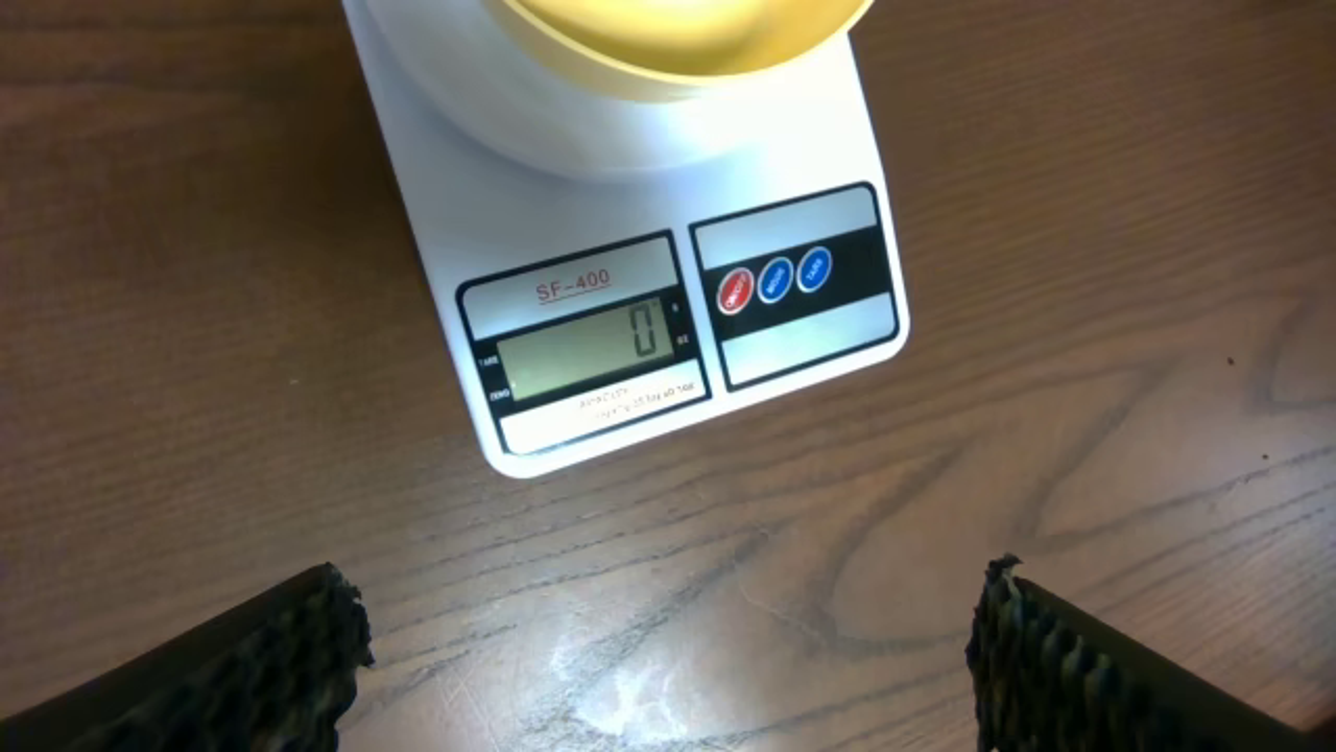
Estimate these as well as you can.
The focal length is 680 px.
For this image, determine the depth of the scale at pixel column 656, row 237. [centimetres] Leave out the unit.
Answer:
20.9
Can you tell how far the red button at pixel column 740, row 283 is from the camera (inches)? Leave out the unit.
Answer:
8.6
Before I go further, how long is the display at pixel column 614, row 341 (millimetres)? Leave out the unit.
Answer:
51
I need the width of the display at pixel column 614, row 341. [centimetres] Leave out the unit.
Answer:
1.8
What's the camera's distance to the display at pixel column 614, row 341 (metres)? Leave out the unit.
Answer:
0.209
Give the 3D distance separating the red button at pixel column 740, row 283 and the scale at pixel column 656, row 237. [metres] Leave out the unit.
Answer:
0.031
